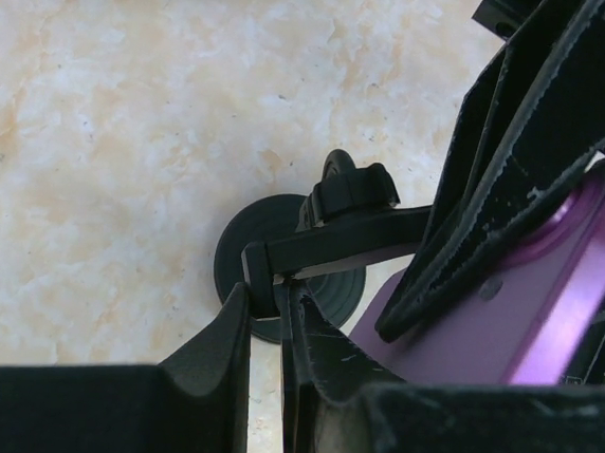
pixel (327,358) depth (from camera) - 8.5 centimeters
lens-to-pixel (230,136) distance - 36.7 centimeters
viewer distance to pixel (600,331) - 40.0 centimeters
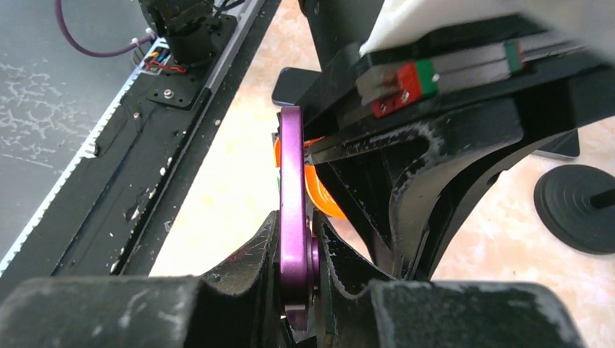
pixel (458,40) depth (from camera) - 6.4 centimeters
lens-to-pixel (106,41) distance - 51.2 centimeters
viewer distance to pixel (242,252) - 9.5 centimeters
